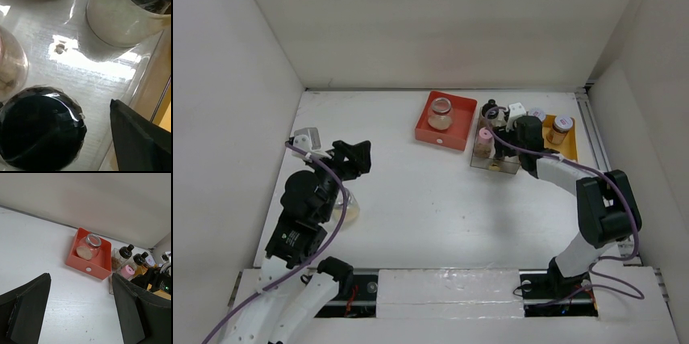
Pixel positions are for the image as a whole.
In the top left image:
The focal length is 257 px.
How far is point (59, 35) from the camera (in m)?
0.230
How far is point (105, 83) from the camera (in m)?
0.227
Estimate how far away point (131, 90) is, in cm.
22.8
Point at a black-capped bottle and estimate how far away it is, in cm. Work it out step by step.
Location: (41, 129)
Edges: (2, 156), (78, 105)
Size in the image = √((78 − 2)² + (156 − 105)²) = 92 px
Physical size ≈ 4.0 cm
Distance = focal length × physical size ÷ size in the image = 257 × 4.0 ÷ 92 = 11.2 cm
